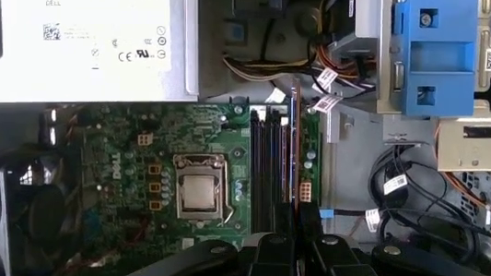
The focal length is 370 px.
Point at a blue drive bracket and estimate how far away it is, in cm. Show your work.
Location: (436, 20)
Opposite edges: (398, 41), (476, 43)
Size in the image = √((476 - 398)² + (43 - 41)²) = 78 px
True size ≈ 4.2 cm
Depth = focal length × true size / size in the image = 370 × 4.2 / 78 = 19.9 cm
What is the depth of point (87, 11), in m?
0.211
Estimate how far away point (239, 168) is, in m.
0.366
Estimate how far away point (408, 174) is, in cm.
38.1
